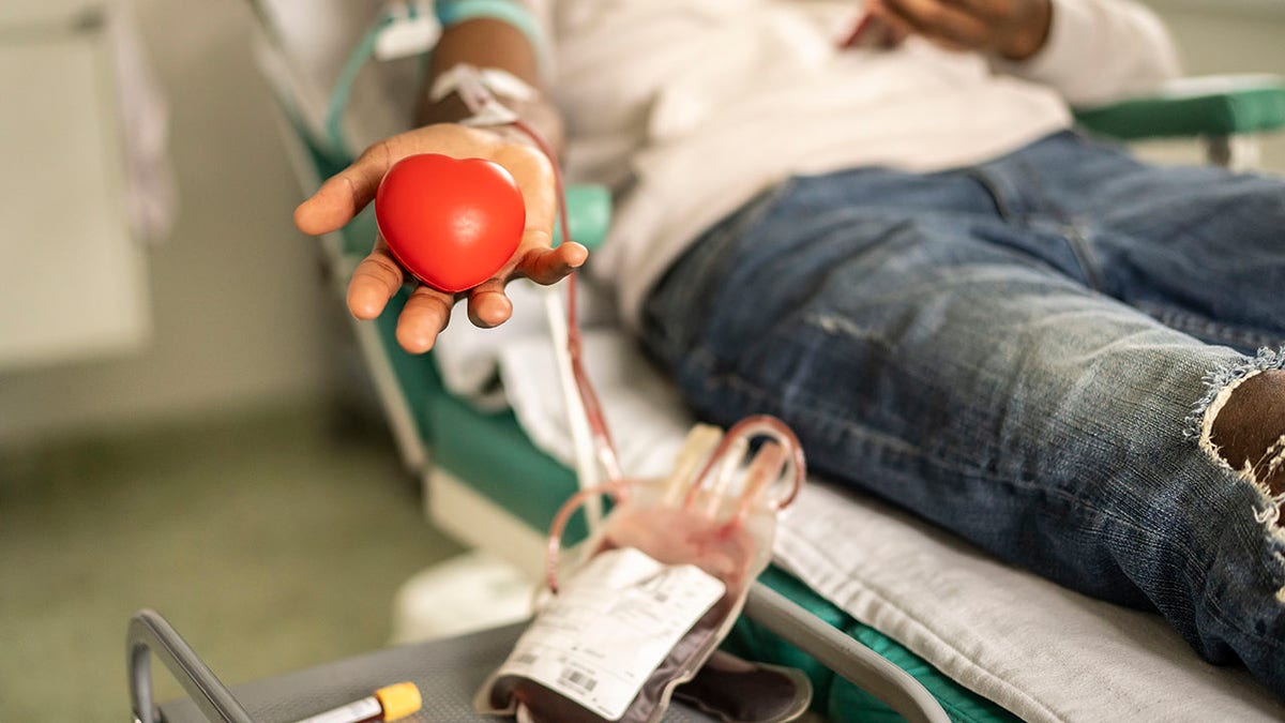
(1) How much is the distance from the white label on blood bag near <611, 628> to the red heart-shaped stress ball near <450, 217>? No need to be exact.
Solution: 23 centimeters
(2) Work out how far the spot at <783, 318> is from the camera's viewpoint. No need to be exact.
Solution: 109 centimeters
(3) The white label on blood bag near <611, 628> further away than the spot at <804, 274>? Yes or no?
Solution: No
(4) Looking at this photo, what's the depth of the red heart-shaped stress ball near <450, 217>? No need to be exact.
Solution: 78 centimeters
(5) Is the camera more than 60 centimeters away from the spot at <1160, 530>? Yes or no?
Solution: Yes
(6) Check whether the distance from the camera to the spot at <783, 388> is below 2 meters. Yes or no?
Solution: Yes
